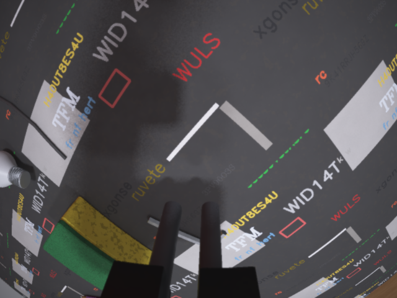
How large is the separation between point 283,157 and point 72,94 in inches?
6.18

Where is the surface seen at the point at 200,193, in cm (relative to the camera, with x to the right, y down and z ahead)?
(0.1, 3.2, 15.2)

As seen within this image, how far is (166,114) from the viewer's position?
13.0cm

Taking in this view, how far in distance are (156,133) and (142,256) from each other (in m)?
0.114

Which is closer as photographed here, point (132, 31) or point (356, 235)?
point (132, 31)

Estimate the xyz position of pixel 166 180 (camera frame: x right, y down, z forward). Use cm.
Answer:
(-2.3, 2.3, 14.9)

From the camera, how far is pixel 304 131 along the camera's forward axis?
0.130m

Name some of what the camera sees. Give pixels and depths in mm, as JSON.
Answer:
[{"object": "bulb", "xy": [6, 171], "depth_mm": 129}, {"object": "hex key", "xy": [182, 233], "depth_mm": 165}, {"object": "sponge", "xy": [92, 244], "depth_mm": 137}]

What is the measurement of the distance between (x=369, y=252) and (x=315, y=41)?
0.884 feet

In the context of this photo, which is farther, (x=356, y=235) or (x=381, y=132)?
(x=356, y=235)

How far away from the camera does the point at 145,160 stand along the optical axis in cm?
14.4

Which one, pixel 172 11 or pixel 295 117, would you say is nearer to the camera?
pixel 172 11

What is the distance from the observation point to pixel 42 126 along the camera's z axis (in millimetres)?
137

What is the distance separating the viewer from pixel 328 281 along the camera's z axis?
207 millimetres

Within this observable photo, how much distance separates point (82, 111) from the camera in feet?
0.431

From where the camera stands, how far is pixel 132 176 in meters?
0.150

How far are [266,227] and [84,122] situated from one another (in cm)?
16.7

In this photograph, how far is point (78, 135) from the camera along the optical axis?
139mm
